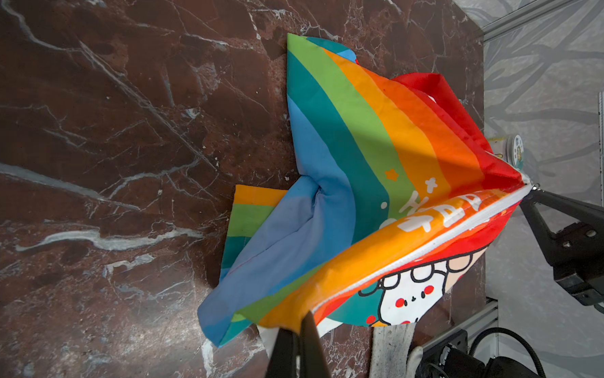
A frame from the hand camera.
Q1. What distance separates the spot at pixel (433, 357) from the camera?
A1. Roughly 17.6 in from the viewpoint.

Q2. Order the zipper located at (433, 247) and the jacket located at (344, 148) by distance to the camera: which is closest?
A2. Closer: the zipper

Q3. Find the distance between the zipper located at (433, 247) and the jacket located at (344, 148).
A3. My estimate is 5.5 in.

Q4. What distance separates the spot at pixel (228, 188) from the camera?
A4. Looks like 9.8 in.

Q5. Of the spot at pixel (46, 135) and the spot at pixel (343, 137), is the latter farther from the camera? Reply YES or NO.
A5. YES

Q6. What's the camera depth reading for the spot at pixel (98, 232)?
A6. Roughly 7.4 in from the viewpoint.

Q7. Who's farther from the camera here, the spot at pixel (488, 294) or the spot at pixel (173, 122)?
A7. The spot at pixel (488, 294) is further.

